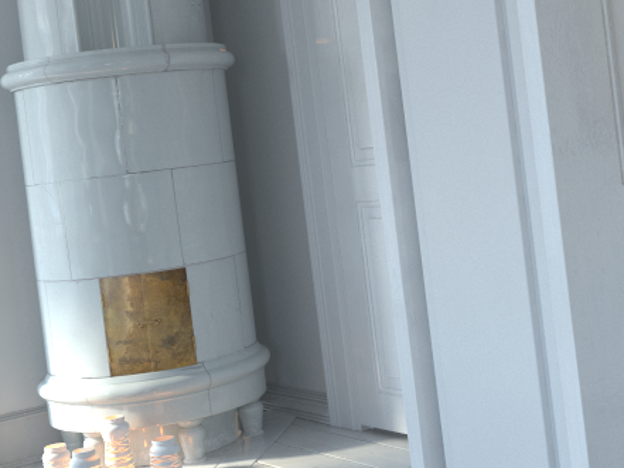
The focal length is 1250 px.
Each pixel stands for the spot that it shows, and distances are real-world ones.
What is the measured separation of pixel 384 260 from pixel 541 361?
2.31m

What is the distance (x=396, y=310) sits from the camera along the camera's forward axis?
192 cm

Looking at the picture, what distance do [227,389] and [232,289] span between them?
1.07 feet

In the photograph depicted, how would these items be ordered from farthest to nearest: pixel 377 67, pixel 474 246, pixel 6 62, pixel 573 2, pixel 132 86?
pixel 6 62, pixel 132 86, pixel 377 67, pixel 474 246, pixel 573 2

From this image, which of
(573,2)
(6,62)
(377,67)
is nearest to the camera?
(573,2)

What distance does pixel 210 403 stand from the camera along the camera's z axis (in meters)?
4.10

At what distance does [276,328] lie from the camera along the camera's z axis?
474cm

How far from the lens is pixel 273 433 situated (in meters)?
4.37

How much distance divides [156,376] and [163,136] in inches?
29.9

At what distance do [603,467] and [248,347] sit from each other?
8.90ft

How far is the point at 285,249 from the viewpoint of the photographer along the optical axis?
15.1 feet

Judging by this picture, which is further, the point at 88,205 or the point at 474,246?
the point at 88,205

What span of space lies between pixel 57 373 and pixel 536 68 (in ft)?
9.57

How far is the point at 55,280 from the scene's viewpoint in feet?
13.5

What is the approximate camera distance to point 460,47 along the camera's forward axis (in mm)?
1721

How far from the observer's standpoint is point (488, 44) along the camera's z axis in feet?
5.48

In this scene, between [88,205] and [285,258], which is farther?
[285,258]

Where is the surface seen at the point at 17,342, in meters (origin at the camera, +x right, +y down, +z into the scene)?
(-1.01, 0.37, 4.44)

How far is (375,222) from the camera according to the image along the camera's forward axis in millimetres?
4007

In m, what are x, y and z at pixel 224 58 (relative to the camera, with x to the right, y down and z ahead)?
(-0.29, -0.59, 4.18)

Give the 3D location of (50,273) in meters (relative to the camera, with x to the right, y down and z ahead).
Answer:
(-0.84, 0.12, 4.14)

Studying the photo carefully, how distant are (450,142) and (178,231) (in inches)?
93.5

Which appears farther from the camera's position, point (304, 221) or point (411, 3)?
point (304, 221)
